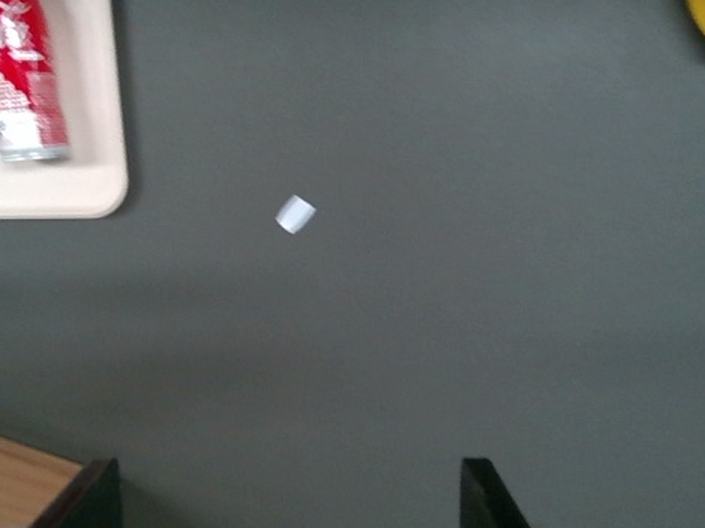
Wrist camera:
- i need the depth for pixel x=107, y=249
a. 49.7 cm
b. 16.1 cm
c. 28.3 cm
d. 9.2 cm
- a. 49.7 cm
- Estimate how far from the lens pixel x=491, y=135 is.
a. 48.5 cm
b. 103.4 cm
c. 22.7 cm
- a. 48.5 cm
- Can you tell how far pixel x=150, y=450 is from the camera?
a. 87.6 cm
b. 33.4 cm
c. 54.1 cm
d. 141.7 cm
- c. 54.1 cm
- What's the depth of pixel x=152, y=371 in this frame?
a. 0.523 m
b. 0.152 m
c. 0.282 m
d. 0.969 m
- a. 0.523 m
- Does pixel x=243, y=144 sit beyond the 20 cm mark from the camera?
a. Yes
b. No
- a. Yes
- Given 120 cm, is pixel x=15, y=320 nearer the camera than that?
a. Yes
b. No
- a. Yes
